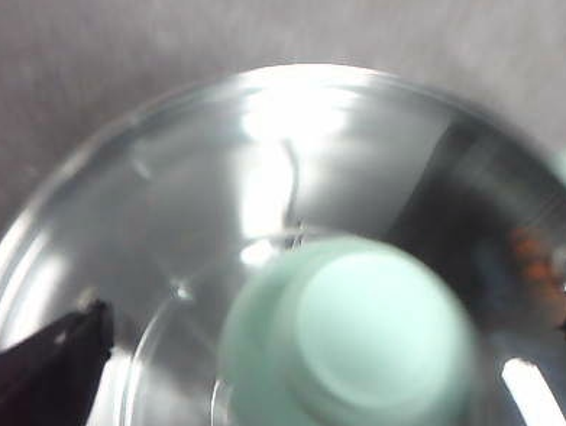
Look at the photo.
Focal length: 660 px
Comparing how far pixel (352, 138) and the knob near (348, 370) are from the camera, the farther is pixel (352, 138).
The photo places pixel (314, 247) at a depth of 126 mm.
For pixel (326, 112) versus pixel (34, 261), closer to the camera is pixel (34, 261).
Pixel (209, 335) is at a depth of 173 mm.
